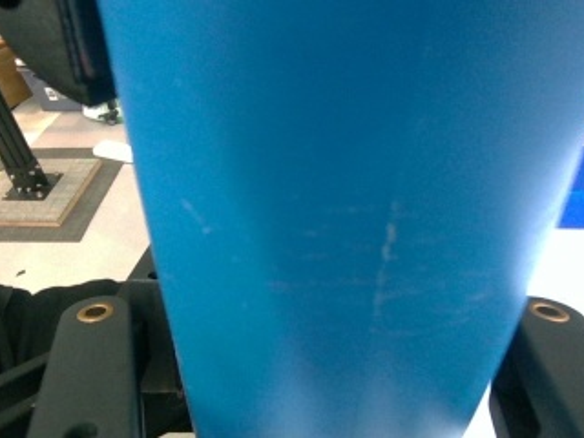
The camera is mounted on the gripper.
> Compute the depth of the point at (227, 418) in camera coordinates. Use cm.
6.6 centimetres
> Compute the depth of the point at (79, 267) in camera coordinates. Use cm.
119.6 centimetres
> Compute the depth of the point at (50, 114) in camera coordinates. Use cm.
199.6 centimetres
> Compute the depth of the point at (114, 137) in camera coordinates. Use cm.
179.3 centimetres
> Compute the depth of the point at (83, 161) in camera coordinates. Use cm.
164.0 centimetres
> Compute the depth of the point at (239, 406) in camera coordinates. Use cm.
6.3 centimetres
